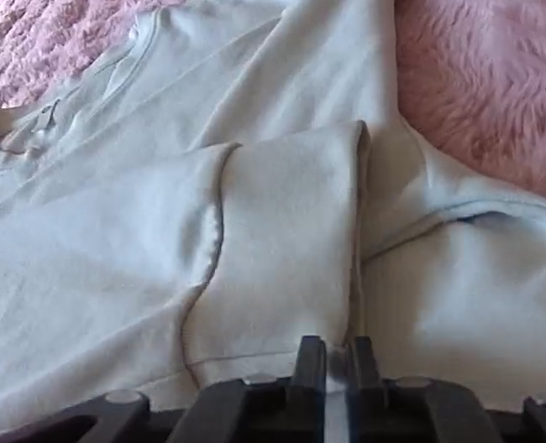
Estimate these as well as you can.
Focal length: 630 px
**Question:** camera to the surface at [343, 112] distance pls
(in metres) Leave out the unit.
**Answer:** 0.242

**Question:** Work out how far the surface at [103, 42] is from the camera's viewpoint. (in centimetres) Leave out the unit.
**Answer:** 52.4

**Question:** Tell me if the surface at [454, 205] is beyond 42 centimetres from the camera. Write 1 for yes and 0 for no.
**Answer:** 0

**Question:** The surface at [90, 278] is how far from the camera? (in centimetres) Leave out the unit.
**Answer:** 26.6

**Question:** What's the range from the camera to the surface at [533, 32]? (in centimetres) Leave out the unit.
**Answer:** 21.8

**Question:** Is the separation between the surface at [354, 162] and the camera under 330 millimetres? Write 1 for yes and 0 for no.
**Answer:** 1

